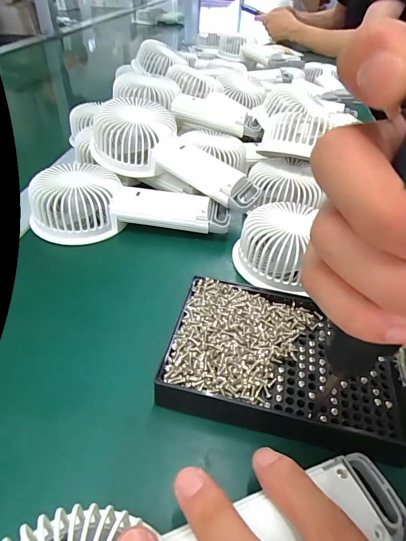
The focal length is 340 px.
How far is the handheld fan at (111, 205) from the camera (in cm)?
32.0
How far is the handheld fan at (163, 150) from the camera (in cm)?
33.8
